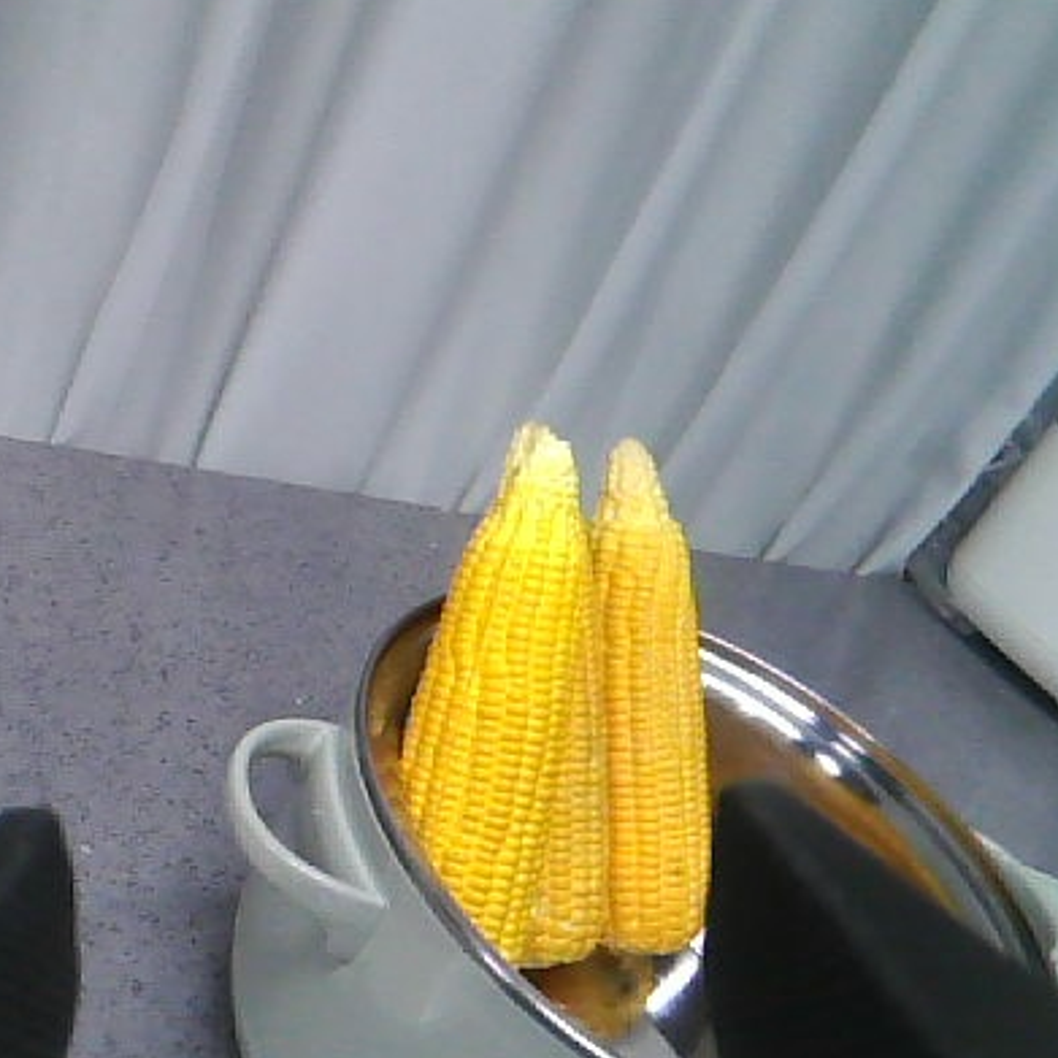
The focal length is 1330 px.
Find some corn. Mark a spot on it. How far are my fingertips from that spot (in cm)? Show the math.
Where the fingertips would meet: pixel (393, 885), depth: about 12.0 cm
Corn: pixel (656, 715), depth: about 46.8 cm
Ahead = object depth - fingertip depth = 46.8 - 12.0 = 34.8 cm
Right of the fingertips: about 9.3 cm
Down from the fingertips: about 2.8 cm
Straight-line distance = sqrt(ahead^2 + right^2 + down^2) = sqrt(34.8^2 + 9.3^2 + 2.8^2) = 36.1 cm
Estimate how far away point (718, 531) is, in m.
0.943
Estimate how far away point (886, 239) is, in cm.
83.6
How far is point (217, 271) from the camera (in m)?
0.703
